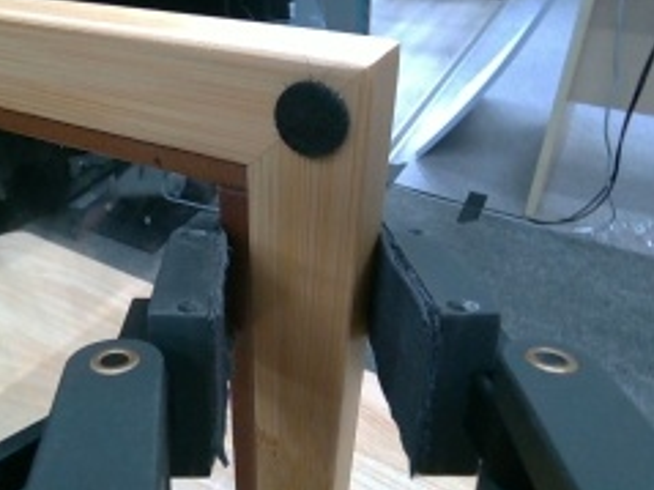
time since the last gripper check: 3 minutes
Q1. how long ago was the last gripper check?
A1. 3 minutes

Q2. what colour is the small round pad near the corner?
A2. black

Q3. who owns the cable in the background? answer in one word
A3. unknown

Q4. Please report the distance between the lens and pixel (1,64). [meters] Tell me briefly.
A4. Along the camera's viewing axis, pixel (1,64) is 0.095 meters out.

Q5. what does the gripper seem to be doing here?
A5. gripping a wooden frame

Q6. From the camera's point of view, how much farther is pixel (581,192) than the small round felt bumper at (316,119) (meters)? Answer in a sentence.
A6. The depth of pixel (581,192) exceeds that of the small round felt bumper at (316,119) by 1.611 meters.

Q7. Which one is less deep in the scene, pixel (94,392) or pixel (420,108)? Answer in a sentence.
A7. Looking at pixel (94,392) and pixel (420,108), the camera sits closer to pixel (94,392).

